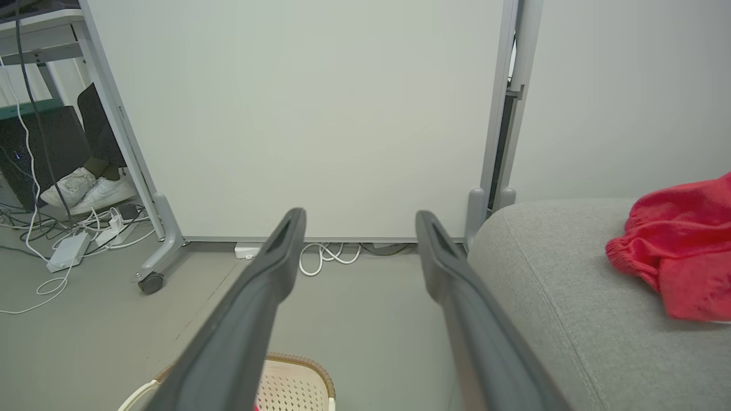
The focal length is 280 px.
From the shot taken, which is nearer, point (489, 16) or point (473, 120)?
point (489, 16)

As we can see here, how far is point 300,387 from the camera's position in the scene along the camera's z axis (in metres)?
0.459

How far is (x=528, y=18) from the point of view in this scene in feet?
1.836

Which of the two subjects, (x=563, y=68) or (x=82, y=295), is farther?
(x=82, y=295)

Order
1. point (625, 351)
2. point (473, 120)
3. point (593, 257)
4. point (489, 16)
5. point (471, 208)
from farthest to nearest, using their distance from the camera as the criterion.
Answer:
point (471, 208) > point (473, 120) > point (489, 16) > point (593, 257) > point (625, 351)

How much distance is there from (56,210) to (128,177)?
0.380 metres

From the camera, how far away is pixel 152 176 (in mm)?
837

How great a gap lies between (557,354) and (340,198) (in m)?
0.628

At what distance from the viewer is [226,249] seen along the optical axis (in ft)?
3.233

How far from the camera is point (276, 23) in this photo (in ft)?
2.008

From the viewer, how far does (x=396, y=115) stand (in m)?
0.680

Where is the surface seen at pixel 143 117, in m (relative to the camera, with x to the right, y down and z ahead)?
(-0.601, -0.239, 0.749)

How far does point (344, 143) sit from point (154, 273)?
684 millimetres

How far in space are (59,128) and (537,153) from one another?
2122 millimetres

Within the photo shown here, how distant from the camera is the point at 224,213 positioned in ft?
2.872

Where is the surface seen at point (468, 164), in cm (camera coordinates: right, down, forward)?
(27.2, -10.2, 72.1)

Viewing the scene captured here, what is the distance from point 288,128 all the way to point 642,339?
28.68 inches

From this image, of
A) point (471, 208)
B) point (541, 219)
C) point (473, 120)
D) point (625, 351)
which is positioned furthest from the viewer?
point (471, 208)

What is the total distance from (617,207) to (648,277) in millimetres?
202

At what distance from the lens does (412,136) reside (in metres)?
0.701

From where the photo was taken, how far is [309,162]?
2.501ft

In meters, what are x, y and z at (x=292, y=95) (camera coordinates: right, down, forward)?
(-0.172, -0.267, 0.683)

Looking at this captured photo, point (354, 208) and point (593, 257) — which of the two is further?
point (354, 208)
